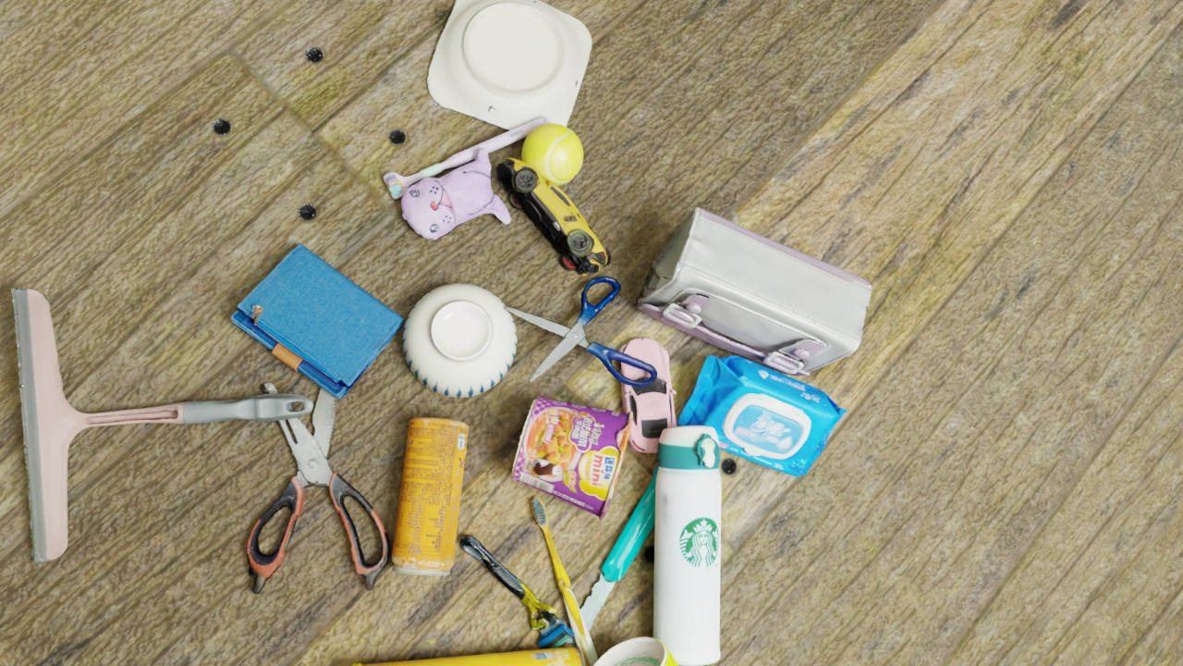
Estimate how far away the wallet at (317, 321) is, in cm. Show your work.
Opposite edges: (262, 280), (374, 361)
True size parallel to the image plane ~ 13.6 cm
Apparent size = sqrt((374 - 262)**2 + (361 - 280)**2) = 138 px
Focal length ~ 850 px
Distance = focal length * true size / apparent size = 850 * 13.6 / 138 = 83.8 cm
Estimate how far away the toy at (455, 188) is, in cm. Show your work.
Opposite edges: (402, 216), (491, 184)
True size parallel to the image plane ~ 9.9 cm
Apparent size = sqrt((491 - 402)**2 + (216 - 184)**2) = 95 px
Distance = focal length * true size / apparent size = 850 * 9.9 / 95 = 88.6 cm
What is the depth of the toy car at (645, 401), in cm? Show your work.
Opposite edges: (639, 337), (655, 452)
True size parallel to the image plane ~ 12.1 cm
Apparent size = sqrt((655 - 639)**2 + (452 - 337)**2) = 116 px
Distance = focal length * true size / apparent size = 850 * 12.1 / 116 = 88.7 cm
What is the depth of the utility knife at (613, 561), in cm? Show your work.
Opposite edges: (654, 471), (589, 632)
True size parallel to the image plane ~ 17.6 cm
Apparent size = sqrt((654 - 589)**2 + (632 - 471)**2) = 174 px
Distance = focal length * true size / apparent size = 850 * 17.6 / 174 = 86.0 cm
